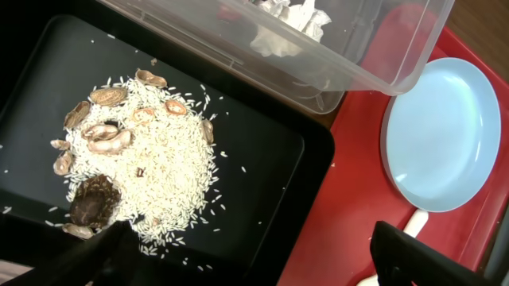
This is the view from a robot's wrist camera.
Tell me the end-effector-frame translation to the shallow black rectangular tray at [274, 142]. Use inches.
right: 0.8 inches; down: 1.6 inches; forward: 6.5 inches

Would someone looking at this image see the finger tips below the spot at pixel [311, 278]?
no

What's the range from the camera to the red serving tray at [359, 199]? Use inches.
11.8 inches

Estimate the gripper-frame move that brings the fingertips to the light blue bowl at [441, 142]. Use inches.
right: 9.4 inches; down: 2.8 inches; forward: 8.8 inches

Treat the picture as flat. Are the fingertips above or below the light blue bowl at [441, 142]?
below

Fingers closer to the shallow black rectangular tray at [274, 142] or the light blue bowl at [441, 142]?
the shallow black rectangular tray

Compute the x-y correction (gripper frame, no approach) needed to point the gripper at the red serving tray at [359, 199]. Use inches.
right: 4.8 inches; down: 4.6 inches

